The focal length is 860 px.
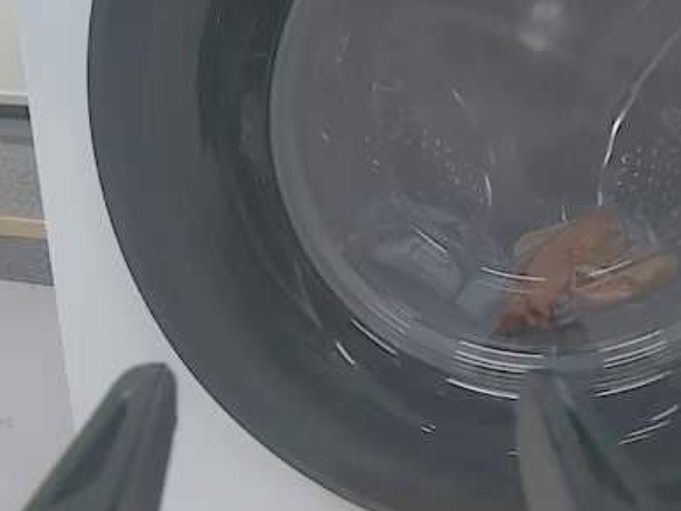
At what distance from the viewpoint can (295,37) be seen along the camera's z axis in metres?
0.474

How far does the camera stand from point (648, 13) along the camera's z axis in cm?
44.0

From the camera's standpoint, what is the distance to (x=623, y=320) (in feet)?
1.694

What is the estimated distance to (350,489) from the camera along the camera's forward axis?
1.727ft

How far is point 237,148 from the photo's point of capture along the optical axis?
497 mm

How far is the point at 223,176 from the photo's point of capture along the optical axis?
497mm

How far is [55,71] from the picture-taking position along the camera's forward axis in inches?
19.45

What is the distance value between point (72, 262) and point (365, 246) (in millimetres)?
187

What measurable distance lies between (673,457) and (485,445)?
10.7 cm

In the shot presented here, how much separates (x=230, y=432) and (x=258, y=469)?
34 mm

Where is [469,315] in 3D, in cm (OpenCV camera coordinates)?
(8.7, 4.1, 57.0)

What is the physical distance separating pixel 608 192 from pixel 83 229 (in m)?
0.321

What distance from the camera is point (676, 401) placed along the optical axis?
0.484 m

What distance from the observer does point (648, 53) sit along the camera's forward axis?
1.487 feet

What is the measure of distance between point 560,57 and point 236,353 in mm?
251

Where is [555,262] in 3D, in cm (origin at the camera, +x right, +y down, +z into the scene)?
(13.5, 0.5, 53.3)

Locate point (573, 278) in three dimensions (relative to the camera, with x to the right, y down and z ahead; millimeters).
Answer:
(146, 15, 531)
